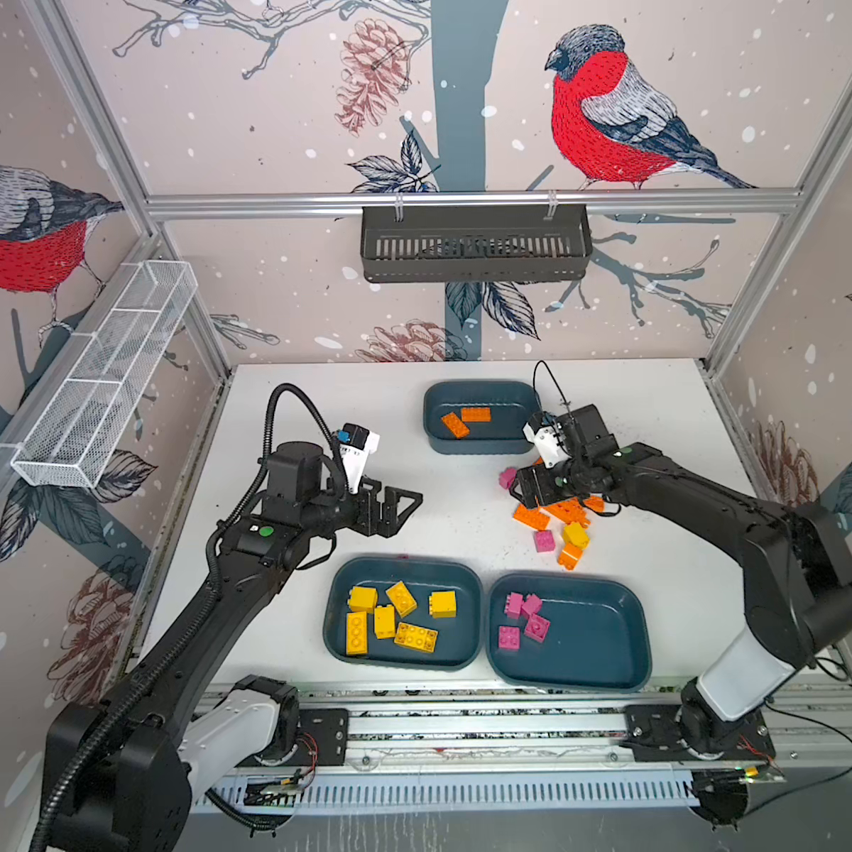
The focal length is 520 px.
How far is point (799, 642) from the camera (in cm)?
45.9
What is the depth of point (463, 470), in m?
1.060
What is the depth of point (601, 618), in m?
0.850
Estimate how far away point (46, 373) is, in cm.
73.1
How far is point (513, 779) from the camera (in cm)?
71.4
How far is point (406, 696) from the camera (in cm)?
81.0
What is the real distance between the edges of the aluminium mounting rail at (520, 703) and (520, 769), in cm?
8.3
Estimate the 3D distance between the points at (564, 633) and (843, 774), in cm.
38.0
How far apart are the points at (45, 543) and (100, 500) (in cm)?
12.8
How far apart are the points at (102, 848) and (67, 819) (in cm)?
3.7
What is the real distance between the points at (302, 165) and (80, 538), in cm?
72.5
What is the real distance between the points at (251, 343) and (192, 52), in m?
0.595
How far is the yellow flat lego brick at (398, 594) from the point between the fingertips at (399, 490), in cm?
20.4
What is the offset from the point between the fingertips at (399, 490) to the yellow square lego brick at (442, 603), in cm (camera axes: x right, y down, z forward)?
6.7, 19.5, 5.4
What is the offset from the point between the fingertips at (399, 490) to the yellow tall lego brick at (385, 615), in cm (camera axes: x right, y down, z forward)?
-2.6, 20.8, 3.8
